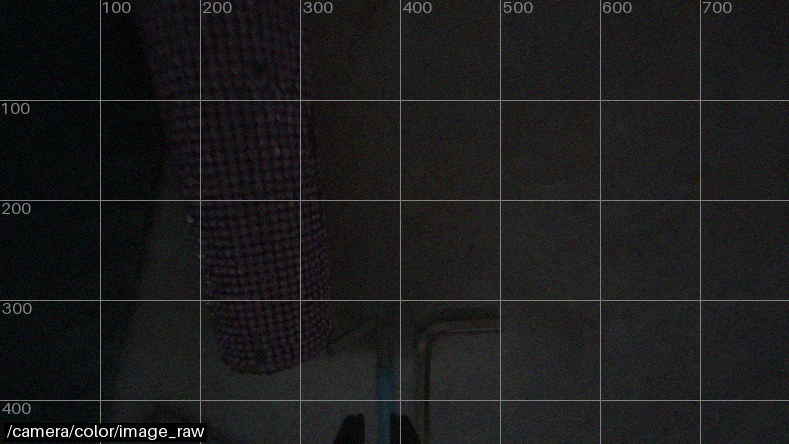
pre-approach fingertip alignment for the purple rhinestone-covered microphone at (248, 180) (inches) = left: 1.2, up: 2.7
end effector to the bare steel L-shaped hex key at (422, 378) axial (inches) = 0.9
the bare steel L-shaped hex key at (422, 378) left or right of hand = right
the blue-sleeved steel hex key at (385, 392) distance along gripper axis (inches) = 0.8
